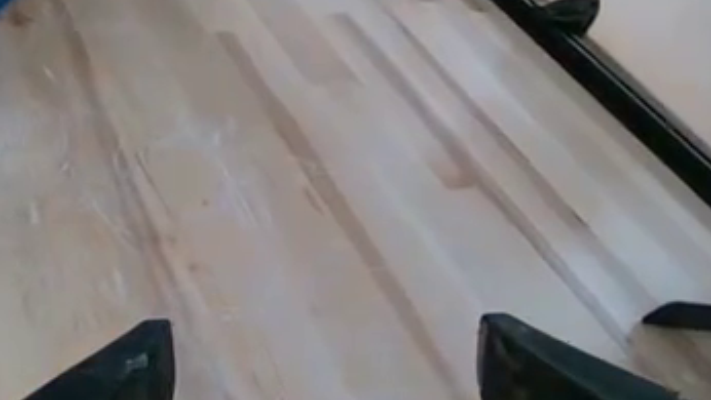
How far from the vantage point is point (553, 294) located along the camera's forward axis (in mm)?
374

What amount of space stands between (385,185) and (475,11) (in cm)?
29.8

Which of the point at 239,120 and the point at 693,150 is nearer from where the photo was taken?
the point at 239,120

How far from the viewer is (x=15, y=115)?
0.307 m

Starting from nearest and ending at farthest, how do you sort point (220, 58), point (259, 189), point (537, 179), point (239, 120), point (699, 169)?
point (259, 189) → point (239, 120) → point (220, 58) → point (537, 179) → point (699, 169)

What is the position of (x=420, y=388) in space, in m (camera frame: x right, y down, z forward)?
(0.027, 0.082, 0.291)

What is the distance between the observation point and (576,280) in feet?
1.288

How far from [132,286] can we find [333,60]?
0.246m

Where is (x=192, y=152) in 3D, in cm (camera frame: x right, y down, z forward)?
(-8.5, -2.4, 33.8)

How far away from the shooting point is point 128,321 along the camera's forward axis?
0.833 feet

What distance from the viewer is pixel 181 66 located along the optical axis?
0.387 m

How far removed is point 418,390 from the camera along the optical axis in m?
0.289

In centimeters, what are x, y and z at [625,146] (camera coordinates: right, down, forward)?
(20.2, -4.0, 53.9)

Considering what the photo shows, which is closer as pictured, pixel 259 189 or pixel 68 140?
pixel 68 140

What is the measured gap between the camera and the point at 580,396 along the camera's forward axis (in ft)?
0.269

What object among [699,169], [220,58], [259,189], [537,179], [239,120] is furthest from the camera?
[699,169]

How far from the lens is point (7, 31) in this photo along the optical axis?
1.139ft

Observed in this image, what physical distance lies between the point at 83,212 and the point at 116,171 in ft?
0.104

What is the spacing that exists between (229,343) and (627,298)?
0.244 meters

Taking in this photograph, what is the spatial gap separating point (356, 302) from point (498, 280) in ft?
0.302

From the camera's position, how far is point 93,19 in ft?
1.268

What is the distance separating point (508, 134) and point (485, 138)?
2.5 cm

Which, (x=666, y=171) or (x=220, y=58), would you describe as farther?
(x=666, y=171)
